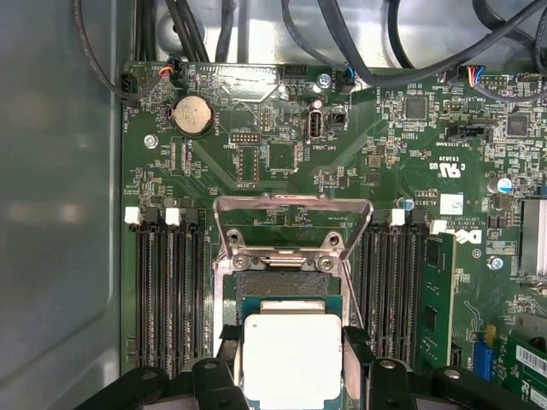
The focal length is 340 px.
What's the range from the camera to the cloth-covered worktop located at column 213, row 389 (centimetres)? no cloth-covered worktop in this image
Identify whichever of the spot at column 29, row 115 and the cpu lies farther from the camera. cpu
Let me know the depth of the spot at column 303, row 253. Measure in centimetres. 18.6
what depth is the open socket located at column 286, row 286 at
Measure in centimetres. 17.8
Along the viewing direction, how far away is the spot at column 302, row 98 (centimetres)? 18.8
